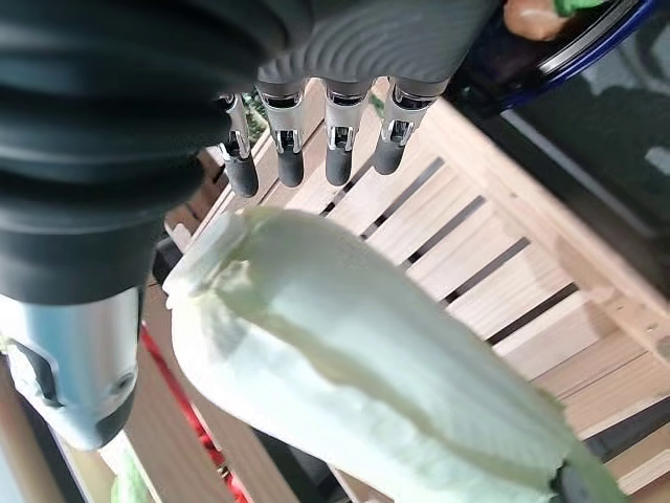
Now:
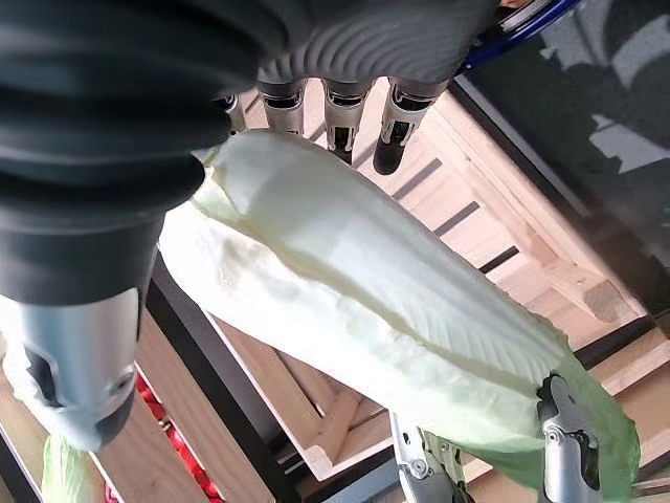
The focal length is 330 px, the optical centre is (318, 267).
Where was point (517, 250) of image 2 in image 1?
[577, 288]
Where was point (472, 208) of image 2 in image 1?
[523, 246]
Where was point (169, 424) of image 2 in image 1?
[227, 471]
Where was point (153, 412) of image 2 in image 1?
[212, 459]
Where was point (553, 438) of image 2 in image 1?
out of view
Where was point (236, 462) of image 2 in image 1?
out of view
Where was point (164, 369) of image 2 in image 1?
[223, 416]
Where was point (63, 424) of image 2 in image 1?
on the gripper
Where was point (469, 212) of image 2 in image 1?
[520, 250]
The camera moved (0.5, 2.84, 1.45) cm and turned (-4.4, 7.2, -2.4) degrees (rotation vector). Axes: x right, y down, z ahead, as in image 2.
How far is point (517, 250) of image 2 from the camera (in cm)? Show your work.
Same point in image 1: (577, 288)
Lens distortion: small
Without the rotation = (577, 288) rotated by (4.4, -7.2, 2.4) degrees = (515, 271)
Parallax in y = 271 - 250 = 21 px
Pixels from centre = 271 - 267 = 4 px
Depth = (focal length * move down - pixels from centre * move ahead) / parallax = (330 * 2.84 - 4 * 1.45) / 21 = (937.2 - 5.8) / 21 = 931.4 / 21 = 44.4 cm
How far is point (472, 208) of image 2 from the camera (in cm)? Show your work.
Same point in image 1: (523, 246)
Lens distortion: small
Without the rotation = (523, 246) rotated by (4.4, -7.2, 2.4) degrees = (472, 230)
Parallax in y = 230 - 208 = 22 px
Pixels from centre = 230 - 267 = -37 px
Depth = (focal length * move down - pixels from centre * move ahead) / parallax = (330 * 2.84 - (-37) * 1.45) / 22 = (937.2 - (-53.65)) / 22 = 990.85 / 22 = 45.0 cm
